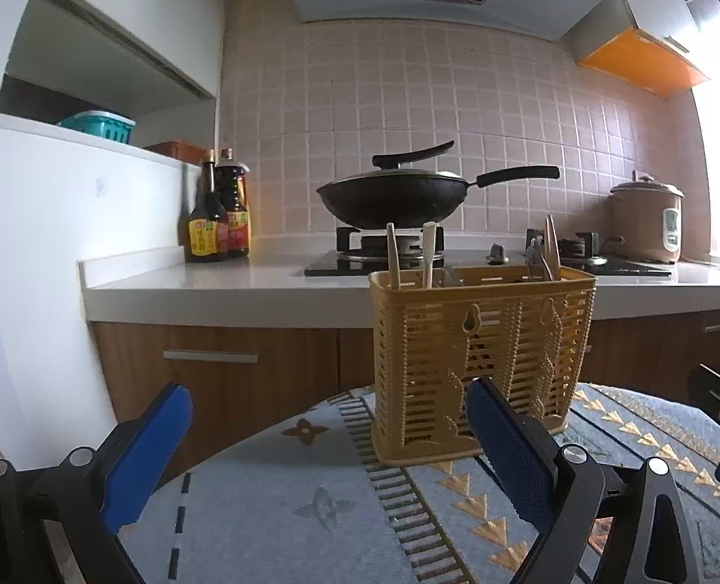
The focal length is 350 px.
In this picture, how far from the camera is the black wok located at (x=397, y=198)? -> 58.0 cm.
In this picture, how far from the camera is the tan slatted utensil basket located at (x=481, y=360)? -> 23.4 cm.
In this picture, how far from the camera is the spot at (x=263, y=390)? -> 43.8 cm.
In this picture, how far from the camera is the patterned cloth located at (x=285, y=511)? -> 20.0 cm.
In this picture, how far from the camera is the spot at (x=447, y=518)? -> 19.1 cm.
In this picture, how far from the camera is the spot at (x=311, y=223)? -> 97.0 cm.
